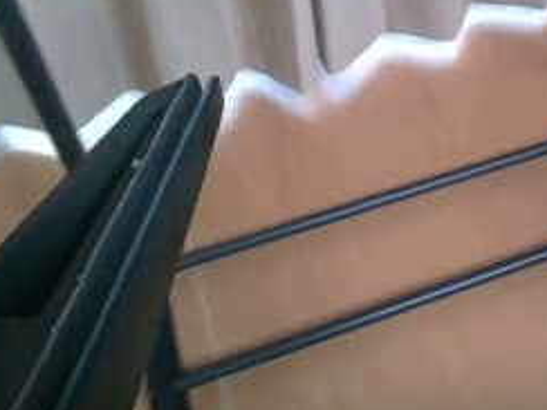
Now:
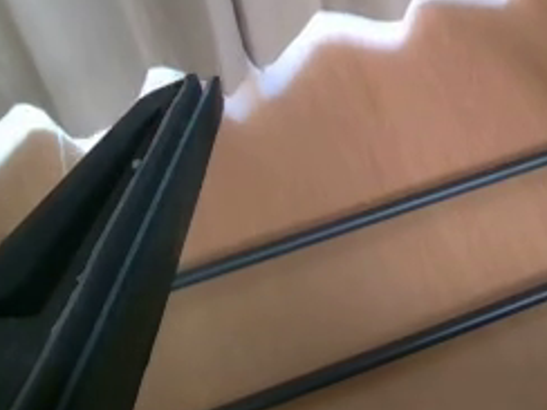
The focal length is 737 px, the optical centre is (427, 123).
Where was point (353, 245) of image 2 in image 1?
[419, 207]
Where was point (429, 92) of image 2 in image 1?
[478, 93]
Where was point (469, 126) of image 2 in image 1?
[514, 117]
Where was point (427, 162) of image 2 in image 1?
[479, 145]
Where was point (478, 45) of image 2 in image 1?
[518, 57]
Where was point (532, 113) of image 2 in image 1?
out of view
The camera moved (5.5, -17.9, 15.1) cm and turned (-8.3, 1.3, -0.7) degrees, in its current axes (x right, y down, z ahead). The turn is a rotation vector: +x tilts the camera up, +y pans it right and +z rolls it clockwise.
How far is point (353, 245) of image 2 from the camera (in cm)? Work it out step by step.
Same point in image 1: (419, 207)
Lens distortion: small
With the camera's turn undone = (419, 207) rotated by (8.3, -1.3, 0.7) degrees = (402, 100)
Disparity in y = 100 - 245 = -145 px
Pixels from centre = 100 - 123 = -23 px
Depth = (focal length × move down - pixels from centre × move ahead) / disparity = (737 × (-17.9) - (-23) × 15.1) / (-145) = (-13192.3 - (-347.3)) / (-145) = -12845 / (-145) = 88.6 cm
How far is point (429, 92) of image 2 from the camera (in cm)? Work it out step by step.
Same point in image 1: (478, 93)
Lens distortion: small
With the camera's turn undone = (478, 93) rotated by (8.3, -1.3, 0.7) degrees = (463, -15)
Disparity in y = -15 - 92 = -107 px
Pixels from centre = -15 - 123 = -138 px
Depth = (focal length × move down - pixels from centre × move ahead) / disparity = (737 × (-17.9) - (-138) × 15.1) / (-107) = (-13192.3 - (-2083.8)) / (-107) = -11108.5 / (-107) = 103.8 cm
